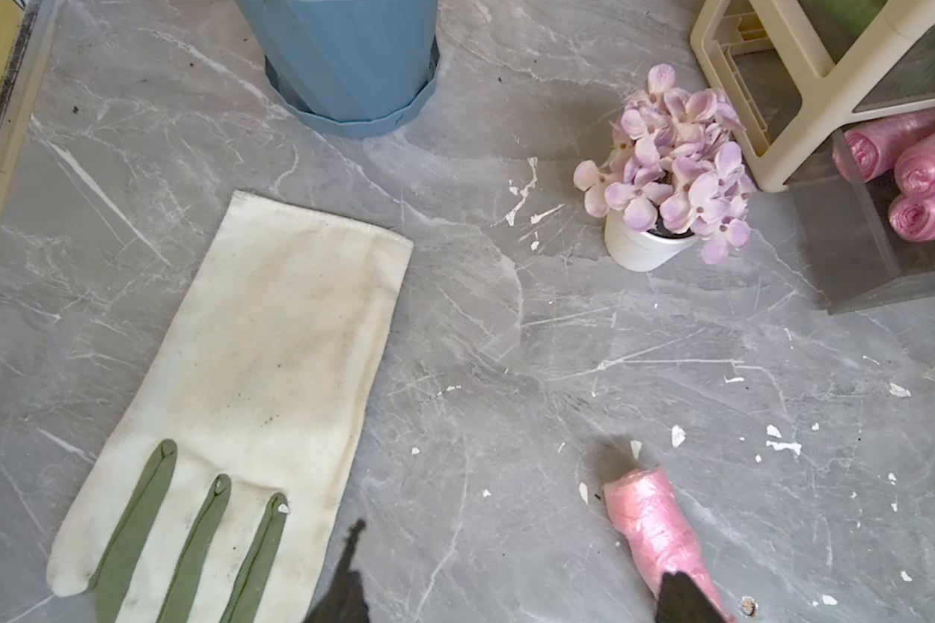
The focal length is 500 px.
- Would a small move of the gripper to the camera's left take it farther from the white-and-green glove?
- no
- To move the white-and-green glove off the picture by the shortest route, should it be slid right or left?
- left
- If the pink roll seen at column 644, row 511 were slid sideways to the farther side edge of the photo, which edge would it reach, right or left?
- left
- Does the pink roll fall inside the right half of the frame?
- yes
